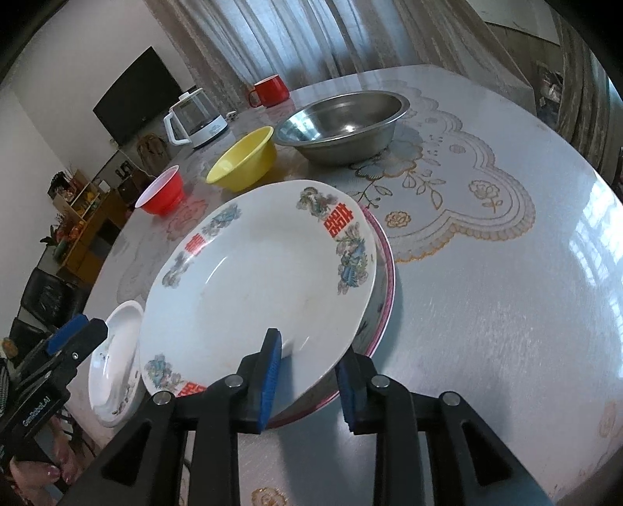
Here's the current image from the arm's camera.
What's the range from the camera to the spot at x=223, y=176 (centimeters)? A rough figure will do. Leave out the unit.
26
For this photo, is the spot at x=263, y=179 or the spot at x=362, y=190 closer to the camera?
spot at x=362, y=190
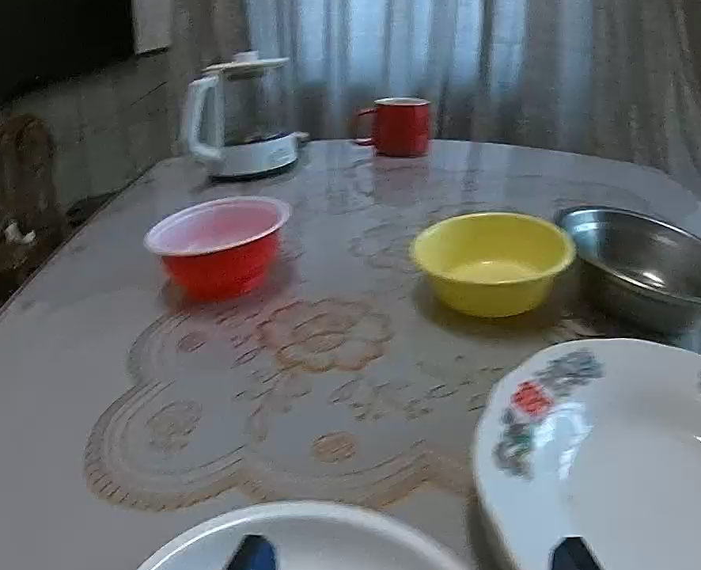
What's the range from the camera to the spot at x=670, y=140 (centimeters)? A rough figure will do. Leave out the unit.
150
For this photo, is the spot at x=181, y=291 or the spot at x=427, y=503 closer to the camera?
spot at x=427, y=503
